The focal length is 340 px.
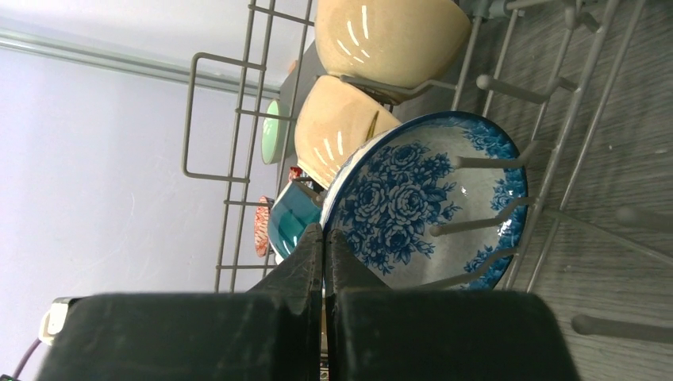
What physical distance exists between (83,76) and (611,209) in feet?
2.969

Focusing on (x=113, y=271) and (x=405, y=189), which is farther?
(x=113, y=271)

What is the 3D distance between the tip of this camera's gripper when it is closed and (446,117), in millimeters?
78

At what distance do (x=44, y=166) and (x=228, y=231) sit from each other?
0.384 meters

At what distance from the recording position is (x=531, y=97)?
0.141 metres

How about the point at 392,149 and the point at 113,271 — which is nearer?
the point at 392,149

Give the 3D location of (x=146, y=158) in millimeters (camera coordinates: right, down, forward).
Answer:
(-412, -81, 756)

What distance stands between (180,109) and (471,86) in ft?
2.331

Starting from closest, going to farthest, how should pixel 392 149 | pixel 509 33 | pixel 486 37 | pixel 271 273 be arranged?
pixel 271 273, pixel 392 149, pixel 509 33, pixel 486 37

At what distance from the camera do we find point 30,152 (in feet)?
2.191

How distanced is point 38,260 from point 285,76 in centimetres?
63.5

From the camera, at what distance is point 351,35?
0.738 ft

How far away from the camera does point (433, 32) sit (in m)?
0.209

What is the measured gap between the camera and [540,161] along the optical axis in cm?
21.6

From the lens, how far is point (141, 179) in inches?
29.40

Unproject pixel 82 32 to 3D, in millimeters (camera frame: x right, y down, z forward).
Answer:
(-494, -321, 673)

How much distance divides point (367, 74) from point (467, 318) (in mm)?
213

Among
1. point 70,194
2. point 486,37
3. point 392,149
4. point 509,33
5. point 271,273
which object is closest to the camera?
point 271,273

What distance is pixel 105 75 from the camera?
2.425ft

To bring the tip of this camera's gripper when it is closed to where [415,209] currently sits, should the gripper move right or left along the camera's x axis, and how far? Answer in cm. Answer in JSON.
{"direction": "right", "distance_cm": 4.7}

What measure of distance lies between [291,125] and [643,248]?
0.505m

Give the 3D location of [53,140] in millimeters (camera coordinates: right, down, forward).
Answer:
(-564, -111, 686)

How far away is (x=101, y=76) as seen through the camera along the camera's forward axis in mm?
736

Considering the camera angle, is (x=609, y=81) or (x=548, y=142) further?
(x=548, y=142)

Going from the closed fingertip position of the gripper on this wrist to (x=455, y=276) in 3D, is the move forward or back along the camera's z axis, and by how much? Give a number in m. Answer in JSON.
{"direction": "forward", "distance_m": 0.039}

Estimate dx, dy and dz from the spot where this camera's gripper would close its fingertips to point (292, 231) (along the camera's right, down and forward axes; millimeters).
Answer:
(-26, 8, 99)

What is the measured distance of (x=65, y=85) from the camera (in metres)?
0.706
